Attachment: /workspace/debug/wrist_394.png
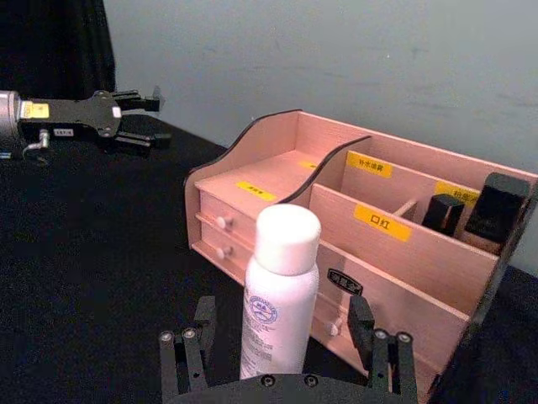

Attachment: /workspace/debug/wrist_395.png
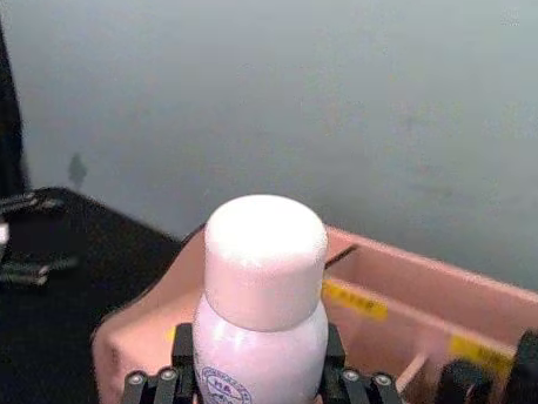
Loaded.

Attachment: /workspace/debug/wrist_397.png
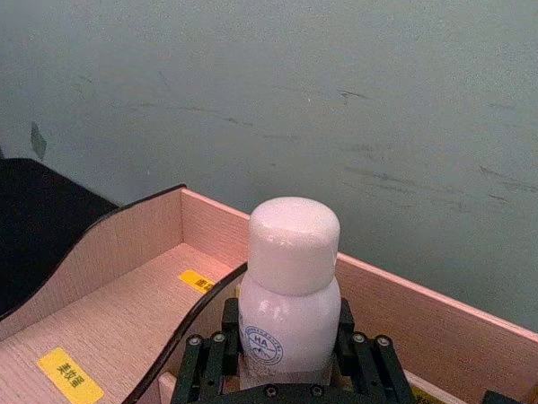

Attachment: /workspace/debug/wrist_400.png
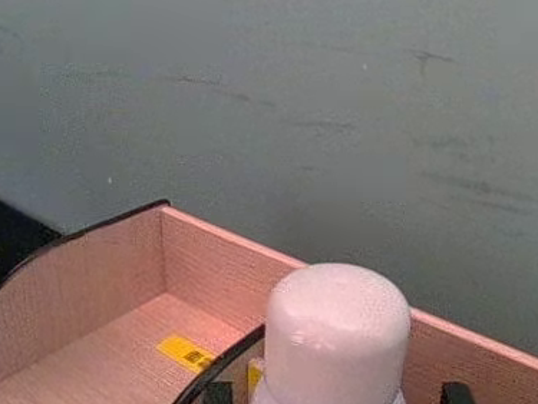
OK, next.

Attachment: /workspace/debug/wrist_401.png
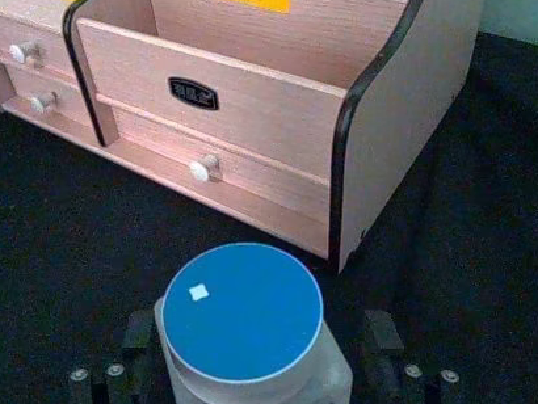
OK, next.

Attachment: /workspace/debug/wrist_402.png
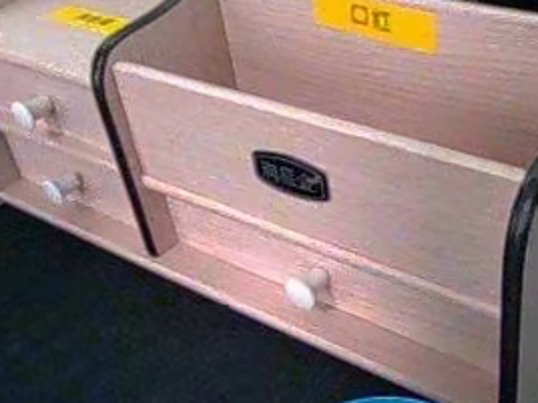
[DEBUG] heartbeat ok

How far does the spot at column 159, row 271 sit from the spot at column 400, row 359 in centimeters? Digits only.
11.3

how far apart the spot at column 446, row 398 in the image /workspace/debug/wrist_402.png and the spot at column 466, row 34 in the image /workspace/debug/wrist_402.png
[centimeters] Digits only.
11.6

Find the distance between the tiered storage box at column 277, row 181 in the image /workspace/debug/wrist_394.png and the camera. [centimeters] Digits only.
37.1

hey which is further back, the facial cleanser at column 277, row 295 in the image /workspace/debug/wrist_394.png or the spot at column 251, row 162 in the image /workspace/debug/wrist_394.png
spot at column 251, row 162 in the image /workspace/debug/wrist_394.png

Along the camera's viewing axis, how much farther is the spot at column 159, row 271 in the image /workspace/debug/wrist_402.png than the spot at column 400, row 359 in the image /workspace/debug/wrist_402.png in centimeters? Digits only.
6.6

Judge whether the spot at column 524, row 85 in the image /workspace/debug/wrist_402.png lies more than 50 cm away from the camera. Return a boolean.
false

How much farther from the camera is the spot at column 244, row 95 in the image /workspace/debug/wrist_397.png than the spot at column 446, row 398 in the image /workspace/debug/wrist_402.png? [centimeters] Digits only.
9.1

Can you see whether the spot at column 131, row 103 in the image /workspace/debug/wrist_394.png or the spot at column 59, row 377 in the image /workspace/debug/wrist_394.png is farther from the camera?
spot at column 131, row 103 in the image /workspace/debug/wrist_394.png

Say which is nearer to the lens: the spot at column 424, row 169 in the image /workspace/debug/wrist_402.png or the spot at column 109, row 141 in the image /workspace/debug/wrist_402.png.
spot at column 424, row 169 in the image /workspace/debug/wrist_402.png

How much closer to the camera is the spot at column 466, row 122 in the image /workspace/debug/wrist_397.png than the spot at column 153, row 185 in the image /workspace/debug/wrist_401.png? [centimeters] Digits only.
6.8

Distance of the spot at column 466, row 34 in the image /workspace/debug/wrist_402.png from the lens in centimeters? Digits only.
25.0

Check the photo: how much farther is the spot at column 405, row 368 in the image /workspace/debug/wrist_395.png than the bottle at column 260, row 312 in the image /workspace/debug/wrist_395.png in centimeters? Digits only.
20.2

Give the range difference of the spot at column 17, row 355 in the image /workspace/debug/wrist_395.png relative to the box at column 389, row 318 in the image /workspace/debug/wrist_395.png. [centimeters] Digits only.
11.5

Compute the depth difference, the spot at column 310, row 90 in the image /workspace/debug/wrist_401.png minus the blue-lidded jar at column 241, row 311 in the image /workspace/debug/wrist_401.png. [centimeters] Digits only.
3.4

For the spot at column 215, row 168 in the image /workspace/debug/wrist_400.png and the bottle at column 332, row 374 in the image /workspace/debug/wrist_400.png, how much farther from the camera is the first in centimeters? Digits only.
27.7

